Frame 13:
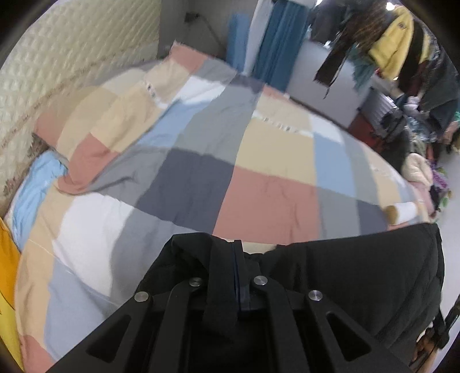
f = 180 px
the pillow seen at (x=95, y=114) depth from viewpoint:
13 inches.
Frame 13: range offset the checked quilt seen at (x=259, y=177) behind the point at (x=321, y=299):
14 inches.
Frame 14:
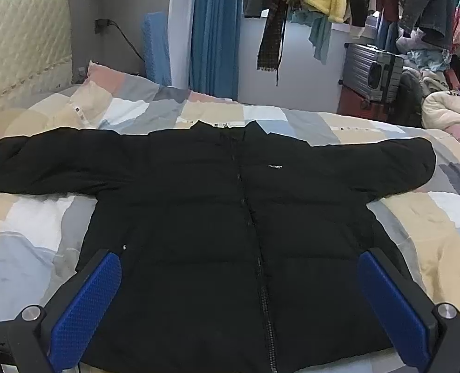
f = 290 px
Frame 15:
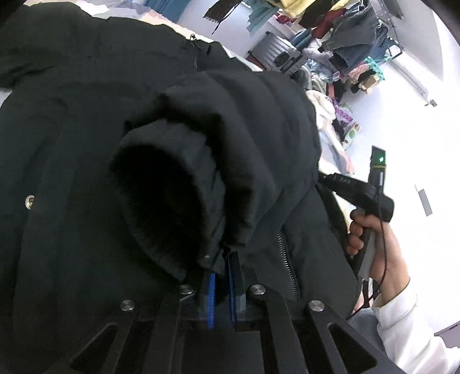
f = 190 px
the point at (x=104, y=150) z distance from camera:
5 inches.
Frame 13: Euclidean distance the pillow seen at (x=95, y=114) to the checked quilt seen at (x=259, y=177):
19 inches.
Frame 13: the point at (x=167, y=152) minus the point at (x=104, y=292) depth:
7 inches.
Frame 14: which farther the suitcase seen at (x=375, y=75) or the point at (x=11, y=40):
The suitcase seen at (x=375, y=75).
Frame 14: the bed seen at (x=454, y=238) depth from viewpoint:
22 inches.
